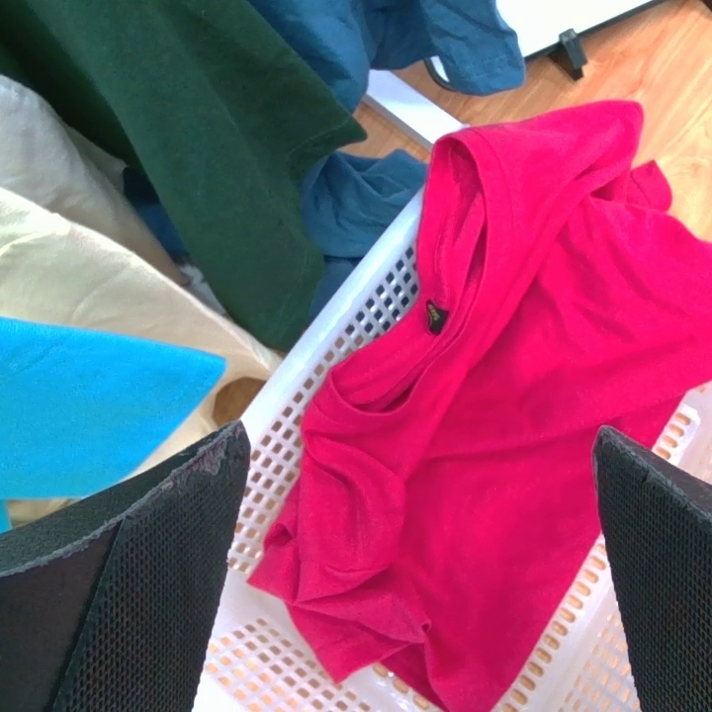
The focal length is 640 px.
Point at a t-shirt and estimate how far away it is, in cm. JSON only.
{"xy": [523, 416], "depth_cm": 40.6}
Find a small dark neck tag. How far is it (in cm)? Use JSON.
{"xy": [435, 315], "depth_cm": 39.8}
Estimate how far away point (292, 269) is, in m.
0.36
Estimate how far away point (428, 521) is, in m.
0.41
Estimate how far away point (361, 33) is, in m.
0.36
